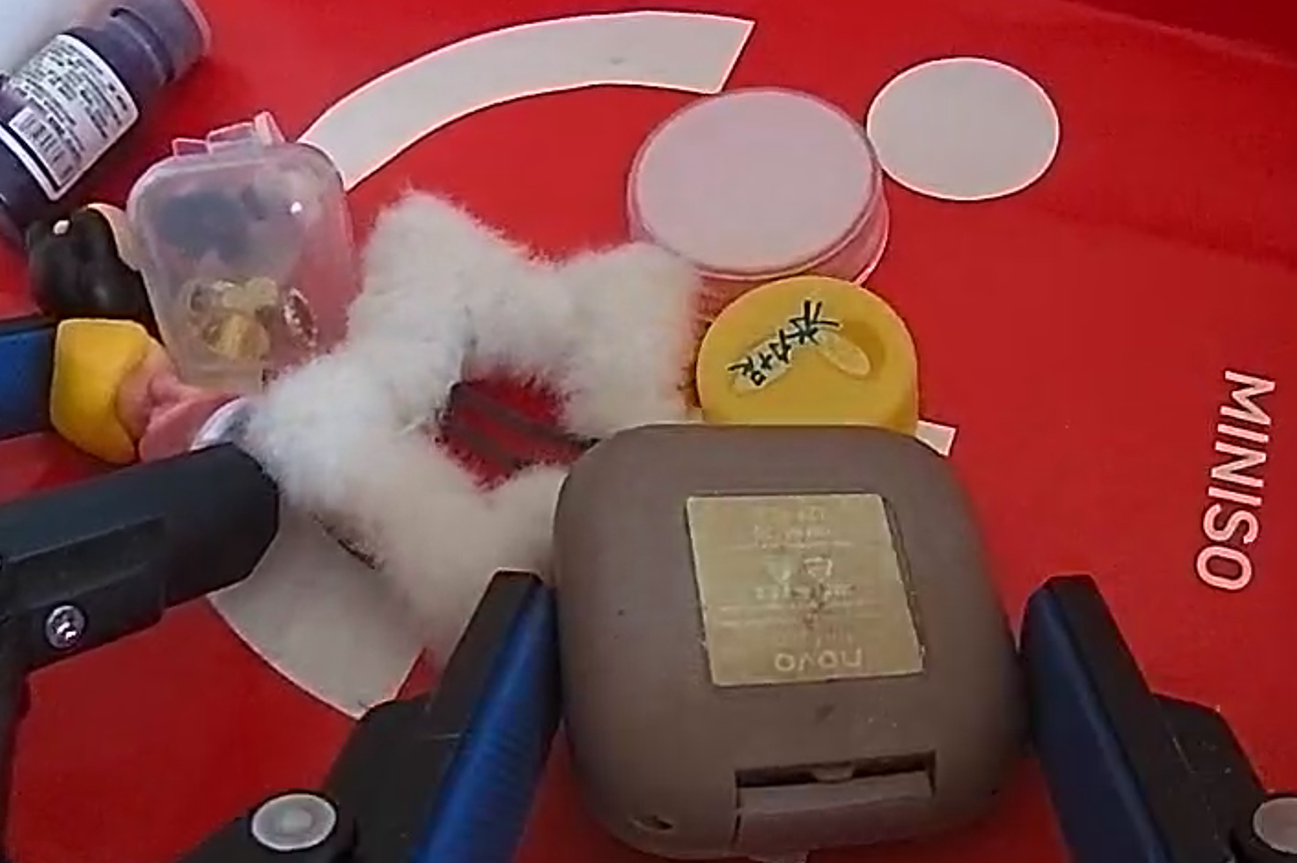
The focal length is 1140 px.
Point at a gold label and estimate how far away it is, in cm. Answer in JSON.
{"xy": [787, 641], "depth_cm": 11.0}
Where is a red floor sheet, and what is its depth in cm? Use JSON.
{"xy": [1163, 173], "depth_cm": 17.7}
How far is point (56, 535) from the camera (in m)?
0.104
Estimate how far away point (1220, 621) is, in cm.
13.3
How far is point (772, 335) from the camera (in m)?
0.153
